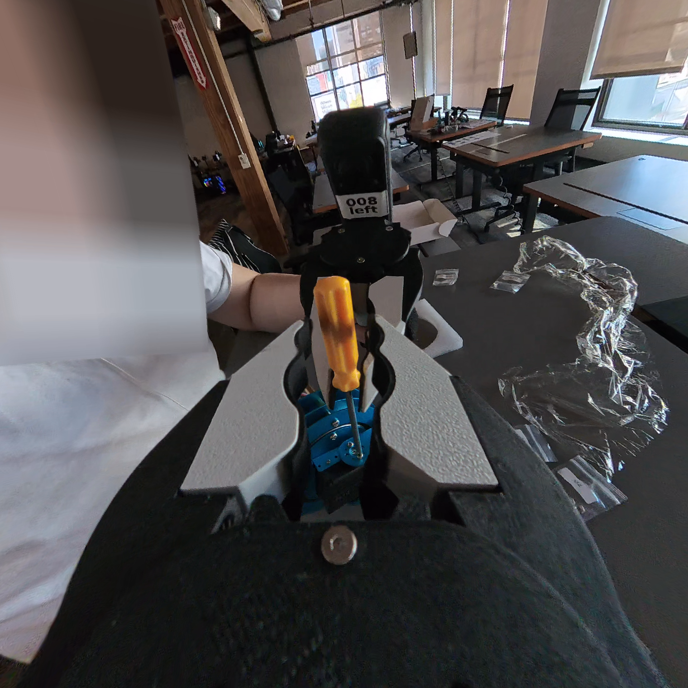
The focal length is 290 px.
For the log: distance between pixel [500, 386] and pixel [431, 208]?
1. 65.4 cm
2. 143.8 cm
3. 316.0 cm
2
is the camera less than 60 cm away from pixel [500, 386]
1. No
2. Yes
2
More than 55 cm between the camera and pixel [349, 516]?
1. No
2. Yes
1
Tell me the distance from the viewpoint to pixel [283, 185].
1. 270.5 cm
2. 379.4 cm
1
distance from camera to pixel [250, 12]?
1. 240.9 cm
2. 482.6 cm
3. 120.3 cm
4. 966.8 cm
2
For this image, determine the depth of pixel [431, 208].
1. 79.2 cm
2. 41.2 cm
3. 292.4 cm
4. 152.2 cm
4
